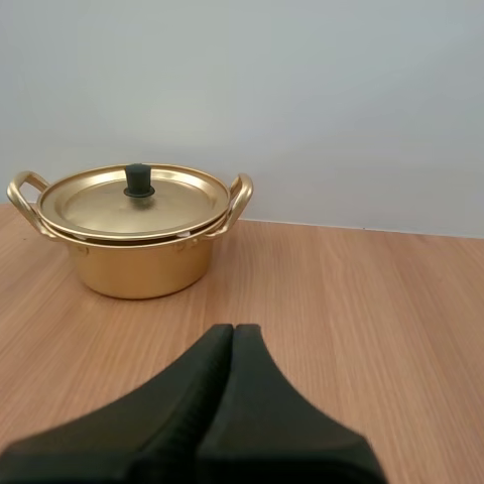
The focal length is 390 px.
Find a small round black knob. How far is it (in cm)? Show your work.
Pixel: (137, 173)
Edges: (139, 163), (139, 197)
Apparent size = 197 - 163 = 34 px
Real size ≈ 3.0 cm
Depth = focal length × real size / apparent size = 390 × 3.0 / 34 = 34.4 cm
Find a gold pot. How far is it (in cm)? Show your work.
Pixel: (137, 226)
Edges: (130, 165), (130, 298)
Apparent size = 298 - 165 = 133 px
Real size ≈ 11.8 cm
Depth = focal length × real size / apparent size = 390 × 11.8 / 133 = 34.6 cm
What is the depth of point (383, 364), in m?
0.308
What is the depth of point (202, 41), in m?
0.399
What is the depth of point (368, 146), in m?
0.453
